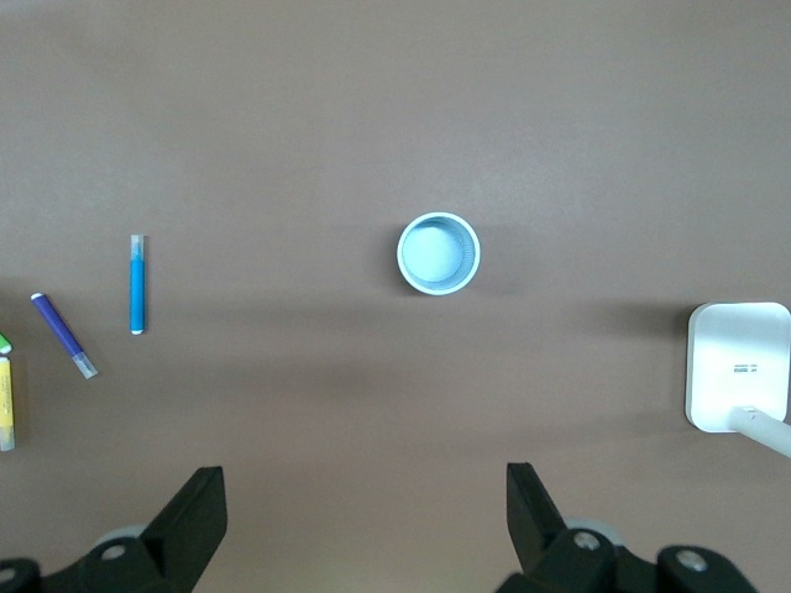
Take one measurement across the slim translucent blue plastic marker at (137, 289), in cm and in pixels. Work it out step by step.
Physical span ≈ 13.1 cm
Opposite edges: (137, 235), (137, 334)
Span in pixels = 334 - 235 = 99 px
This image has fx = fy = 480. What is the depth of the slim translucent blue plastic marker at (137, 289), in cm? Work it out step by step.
Distance = focal length · physical span / span in pixels = 480 · 13.1 / 99 = 63.5 cm
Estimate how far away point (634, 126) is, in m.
0.585
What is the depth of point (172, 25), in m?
0.593
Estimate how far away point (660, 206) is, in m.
0.595
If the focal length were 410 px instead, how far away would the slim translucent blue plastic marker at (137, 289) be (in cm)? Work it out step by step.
Distance = focal length · physical span / span in pixels = 410 · 13.1 / 99 = 54.3 cm
